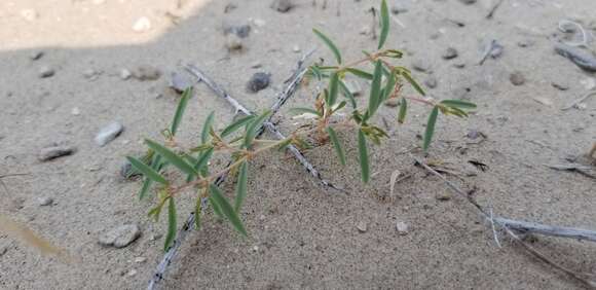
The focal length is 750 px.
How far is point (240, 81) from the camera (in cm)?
37.5
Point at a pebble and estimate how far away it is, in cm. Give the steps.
Position in the image: (120, 236)
Edges: (99, 242), (140, 230)
Span in pixels = √((140 − 99)² + (242 − 230)²) = 43 px
Real span ≈ 1.6 cm
Depth = focal length × real span / span in pixels = 750 × 1.6 / 43 = 27.9 cm
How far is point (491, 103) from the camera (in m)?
0.345
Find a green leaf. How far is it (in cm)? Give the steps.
Position in the image: (375, 89)
Edges: (371, 116), (379, 61)
Span in pixels = √((379 − 371)² + (116 − 61)²) = 56 px
Real span ≈ 1.9 cm
Depth = focal length × real span / span in pixels = 750 × 1.9 / 56 = 25.4 cm
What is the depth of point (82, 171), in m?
0.319
